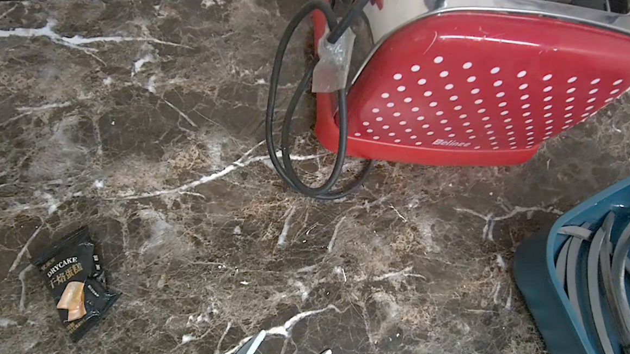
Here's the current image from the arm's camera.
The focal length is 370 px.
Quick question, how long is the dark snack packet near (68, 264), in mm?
76 millimetres
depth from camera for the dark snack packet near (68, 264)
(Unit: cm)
31.5 centimetres
